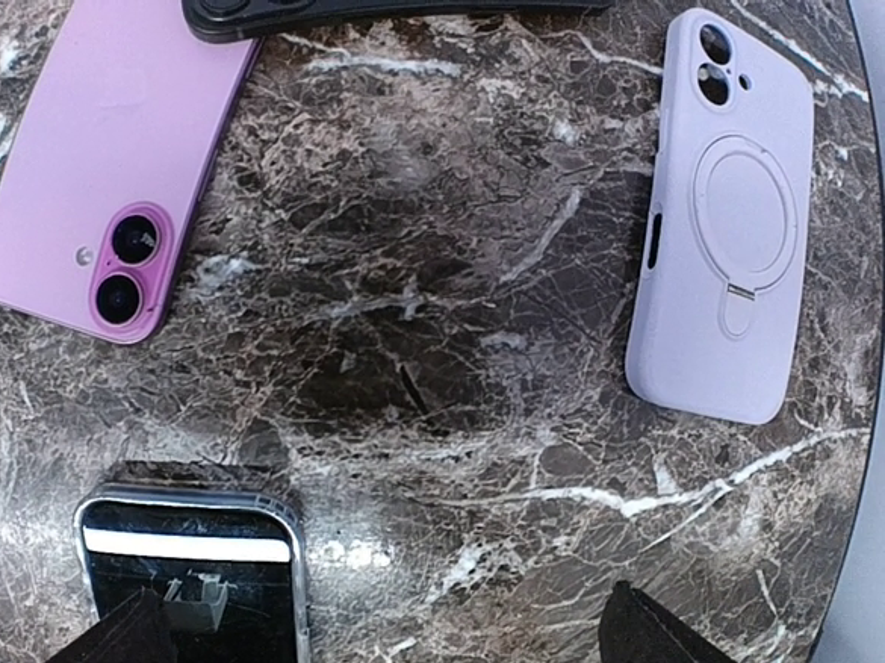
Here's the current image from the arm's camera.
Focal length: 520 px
Say how the jaws should travel, in their own frame, to arrive at the pink phone near <109, 162>. Give it in cm. Use a full sentence.
=> The fingertips will meet the pink phone near <109, 162> after a gripper-frame move of 8.3 centimetres to the left, 8.5 centimetres up and 8.2 centimetres forward.
Which is closer, the black phone near <221, 553> or the case near <722, 280>, to the gripper fingertips? Use a full sentence.
=> Out of the black phone near <221, 553> and the case near <722, 280>, the TCP is closer to the black phone.
